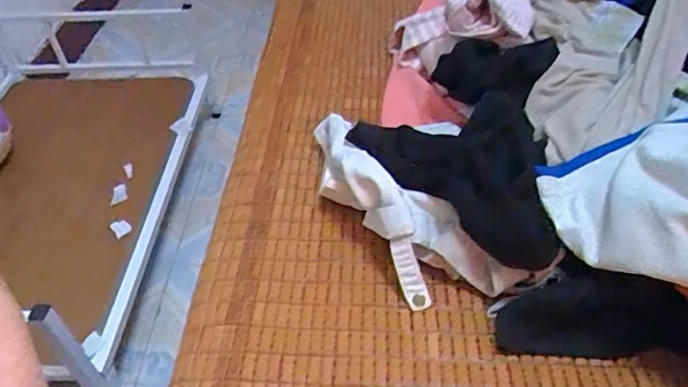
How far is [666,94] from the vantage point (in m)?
0.713

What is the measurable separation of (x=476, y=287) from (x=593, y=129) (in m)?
0.237

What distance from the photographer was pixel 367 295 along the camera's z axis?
0.654 m

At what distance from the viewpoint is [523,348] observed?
23.68 inches

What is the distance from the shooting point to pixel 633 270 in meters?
0.529

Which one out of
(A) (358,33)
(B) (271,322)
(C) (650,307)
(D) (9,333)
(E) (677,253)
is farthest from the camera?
(A) (358,33)

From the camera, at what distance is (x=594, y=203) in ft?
1.881

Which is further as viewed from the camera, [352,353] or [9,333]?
[352,353]

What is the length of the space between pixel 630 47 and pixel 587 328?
0.421 meters

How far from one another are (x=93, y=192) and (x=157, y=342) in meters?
0.598

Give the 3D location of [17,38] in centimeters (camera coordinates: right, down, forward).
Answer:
(-94.6, -44.9, 159.5)

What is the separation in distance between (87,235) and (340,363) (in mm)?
1179

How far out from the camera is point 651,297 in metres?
0.548

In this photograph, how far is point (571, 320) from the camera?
588 millimetres

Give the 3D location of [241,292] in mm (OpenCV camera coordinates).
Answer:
(-121, 117, 657)

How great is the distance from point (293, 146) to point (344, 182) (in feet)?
0.580

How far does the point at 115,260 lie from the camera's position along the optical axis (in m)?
1.543

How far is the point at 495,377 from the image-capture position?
1.884 feet

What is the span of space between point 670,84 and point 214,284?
2.065 ft

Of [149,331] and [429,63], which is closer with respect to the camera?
[429,63]

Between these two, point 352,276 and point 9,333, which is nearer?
point 9,333

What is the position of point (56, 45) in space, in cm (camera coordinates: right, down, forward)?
(-85.3, -43.9, 163.4)

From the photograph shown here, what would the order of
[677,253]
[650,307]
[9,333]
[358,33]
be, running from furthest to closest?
[358,33] → [650,307] → [677,253] → [9,333]
